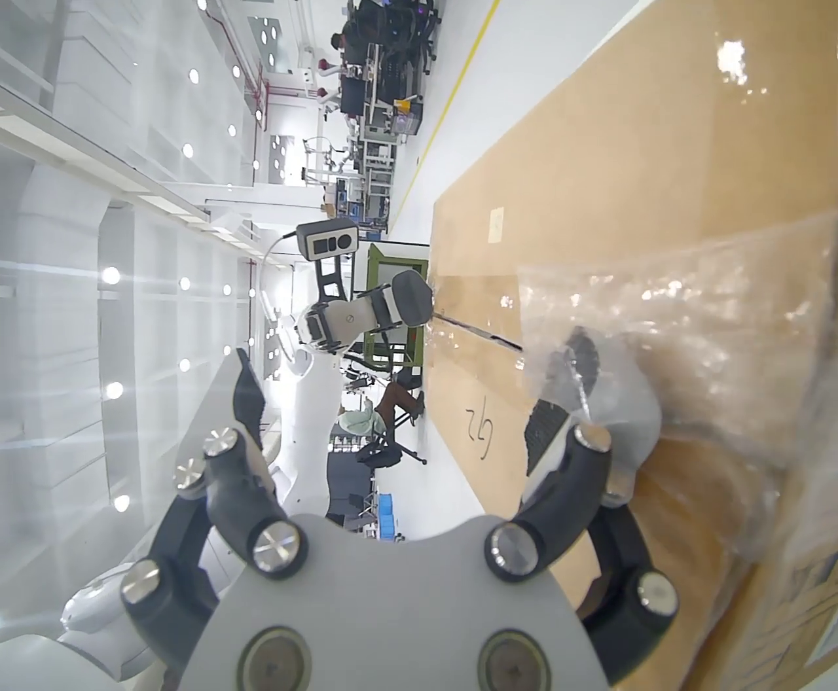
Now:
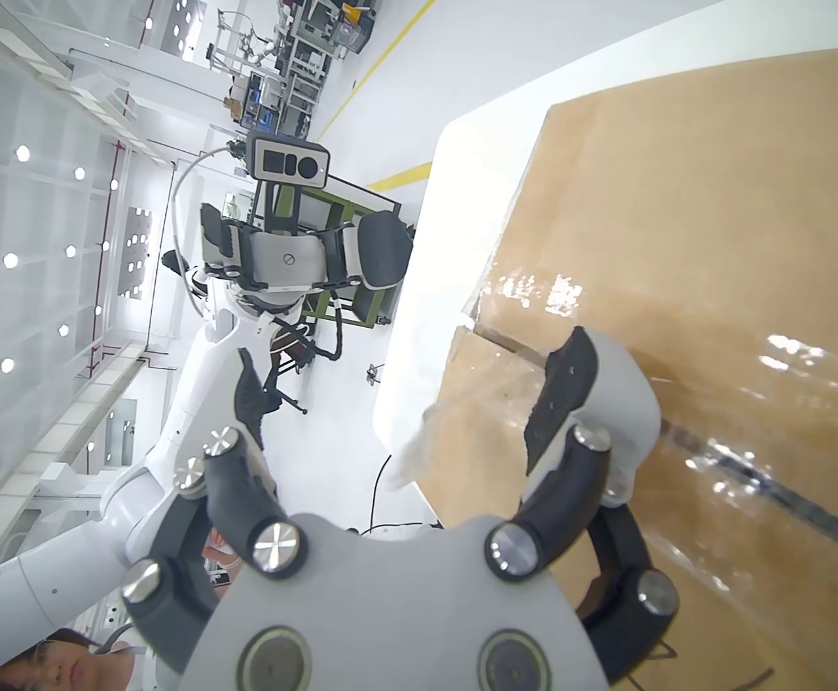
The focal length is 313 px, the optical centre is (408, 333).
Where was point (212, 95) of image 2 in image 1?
[311, 206]
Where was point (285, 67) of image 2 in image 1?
[361, 166]
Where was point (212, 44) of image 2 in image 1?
[304, 167]
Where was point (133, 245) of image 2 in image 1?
[271, 337]
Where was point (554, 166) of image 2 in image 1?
[453, 225]
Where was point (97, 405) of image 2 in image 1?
hidden
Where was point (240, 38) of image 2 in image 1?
[323, 155]
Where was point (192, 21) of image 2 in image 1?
[286, 153]
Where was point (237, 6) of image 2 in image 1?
[316, 132]
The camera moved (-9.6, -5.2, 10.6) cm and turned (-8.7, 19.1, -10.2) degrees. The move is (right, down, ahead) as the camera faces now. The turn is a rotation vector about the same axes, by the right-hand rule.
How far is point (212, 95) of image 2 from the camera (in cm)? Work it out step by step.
In image 1: (311, 206)
Lens distortion: too large to triangulate
Depth by eye ≈ 444.6 cm
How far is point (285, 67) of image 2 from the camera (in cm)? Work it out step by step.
In image 1: (361, 166)
Lens distortion: too large to triangulate
Depth by eye ≈ 453.4 cm
